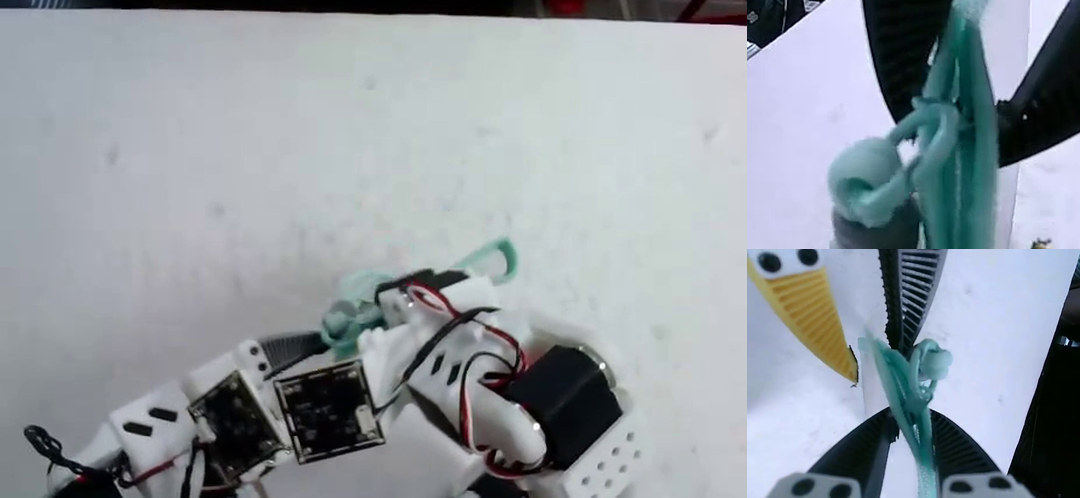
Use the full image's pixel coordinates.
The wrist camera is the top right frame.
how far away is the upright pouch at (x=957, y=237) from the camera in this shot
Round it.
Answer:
6 inches
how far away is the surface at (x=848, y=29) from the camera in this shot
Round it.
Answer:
23 inches
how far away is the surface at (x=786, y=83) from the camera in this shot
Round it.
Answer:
21 inches
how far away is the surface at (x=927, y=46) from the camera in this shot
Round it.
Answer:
5 inches
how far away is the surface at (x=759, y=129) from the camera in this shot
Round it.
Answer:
20 inches
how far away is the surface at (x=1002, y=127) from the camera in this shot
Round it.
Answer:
5 inches
